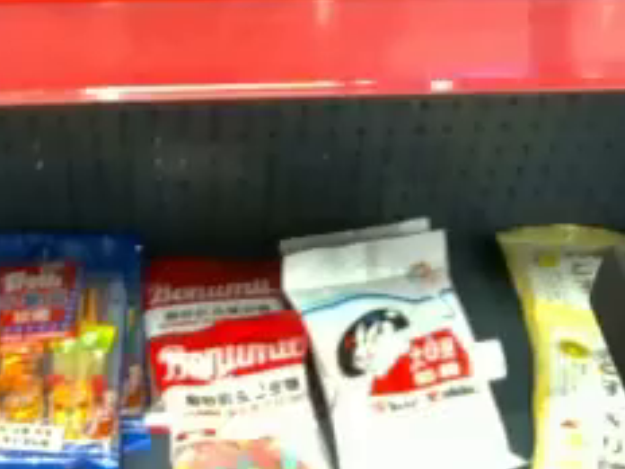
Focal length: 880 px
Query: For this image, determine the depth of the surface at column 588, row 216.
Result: 86.9 centimetres
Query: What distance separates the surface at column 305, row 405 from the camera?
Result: 65.3 centimetres
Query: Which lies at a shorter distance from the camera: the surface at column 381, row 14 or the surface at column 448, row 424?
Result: the surface at column 381, row 14
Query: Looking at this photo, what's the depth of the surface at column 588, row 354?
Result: 73.7 centimetres
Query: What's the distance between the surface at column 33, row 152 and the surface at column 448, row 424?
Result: 40.5 centimetres
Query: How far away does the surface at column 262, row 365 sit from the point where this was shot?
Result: 66.4 centimetres
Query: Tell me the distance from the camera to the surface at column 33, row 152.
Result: 73.3 centimetres
